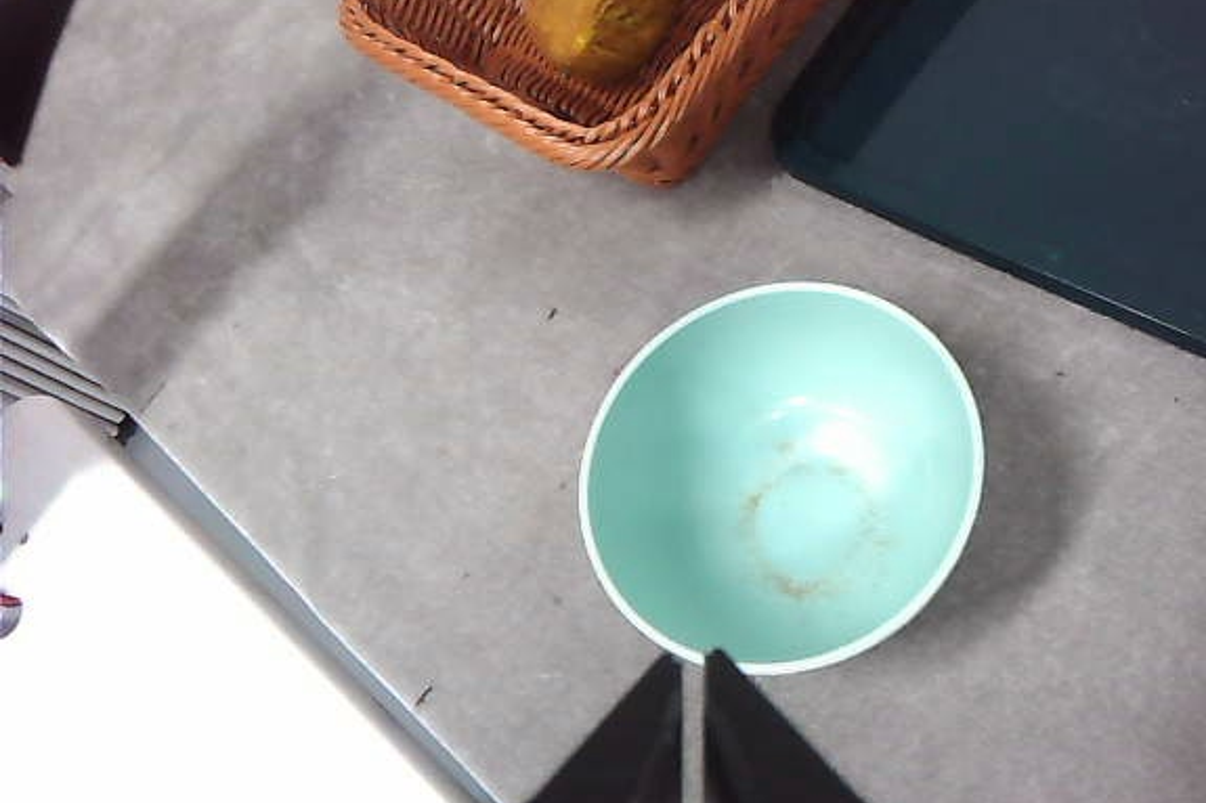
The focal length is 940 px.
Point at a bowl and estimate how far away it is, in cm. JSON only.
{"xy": [781, 481], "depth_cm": 32.8}
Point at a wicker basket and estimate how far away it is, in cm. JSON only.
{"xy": [435, 19], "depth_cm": 43.8}
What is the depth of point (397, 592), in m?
0.370
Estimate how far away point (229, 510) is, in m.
0.415
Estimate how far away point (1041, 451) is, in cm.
30.4
